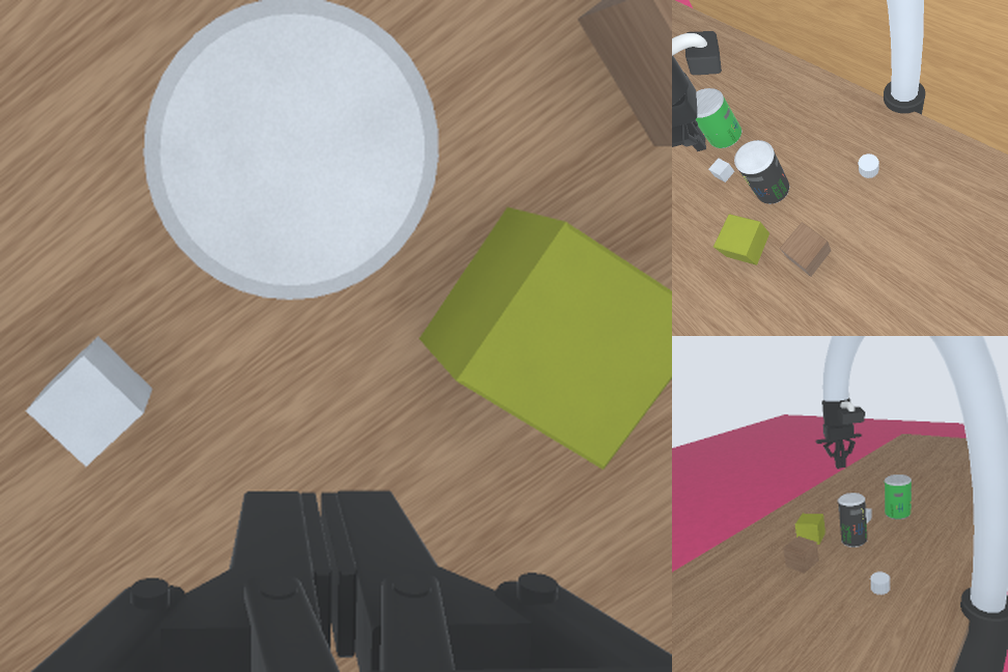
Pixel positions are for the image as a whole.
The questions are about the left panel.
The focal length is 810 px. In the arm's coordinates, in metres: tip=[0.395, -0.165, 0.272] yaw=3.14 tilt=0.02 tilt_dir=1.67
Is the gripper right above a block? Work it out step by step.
Block: at (562, 333)
Spot straight below the gripper: (275, 306)
Error right in the image ≈ 0.088 m
Error up in the image ≈ 0.002 m
Image right, in the arm's axes = (cos(yaw), sin(yaw)) = (cos(3.14), sin(3.14)) = (-1.000, 0.002)
Image up, in the arm's axes = (-sin(yaw), cos(yaw)) = (-0.002, -1.000)
Move = error right × image right + error up × image up = 0.088 × (-1.000, 0.002) + 0.002 × (-0.002, -1.000) = (-0.088, -0.002) m
Target = tip + move = (0.395, -0.165) + (-0.088, -0.002) = (0.307, -0.167) m
Length of the move = √((-0.088)² + (-0.002)²) = 0.088 m
Lined up (within 0.02 m)? 0.088 ≥ 0.02, so no
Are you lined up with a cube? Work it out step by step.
Cube: at (91, 402)
Spot straight below the gripper: (275, 306)
Error right in the image ≈ -0.067 m
Error up in the image ≈ -0.028 m
Image right, in the arm's axes = (cos(yaw), sin(yaw)) = (cos(3.14), sin(3.14)) = (-1.000, 0.002)
Image up, in the arm's axes = (-sin(yaw), cos(yaw)) = (-0.002, -1.000)
Move = error right × image right + error up × image up = -0.067 × (-1.000, 0.002) + (-0.028) × (-0.002, -1.000) = (0.067, 0.028) m
Target = tip + move = (0.395, -0.165) + (0.067, 0.028) = (0.462, -0.137) m
Length of the move = √(0.067² + 0.028²) = 0.073 m
Lined up (within 0.02 m)? 0.073 ≥ 0.02, so no
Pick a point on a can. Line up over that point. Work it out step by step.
Can: at (291, 148)
Spot straight below the gripper: (275, 306)
Error right in the image ≈ -0.001 m
Error up in the image ≈ 0.059 m
Image right, in the arm's axes = (cos(yaw), sin(yaw)) = (cos(3.14), sin(3.14)) = (-1.000, 0.002)
Image up, in the arm's axes = (-sin(yaw), cos(yaw)) = (-0.002, -1.000)
Move = error right × image right + error up × image up = -0.001 × (-1.000, 0.002) + 0.059 × (-0.002, -1.000) = (0.001, -0.059) m
Target = tip + move = (0.395, -0.165) + (0.001, -0.059) = (0.396, -0.224) m
Length of the move = √(0.001² + (-0.059)²) = 0.059 m
Lined up to begin with (within 0.02 m)? 0.059 ≥ 0.02, so no
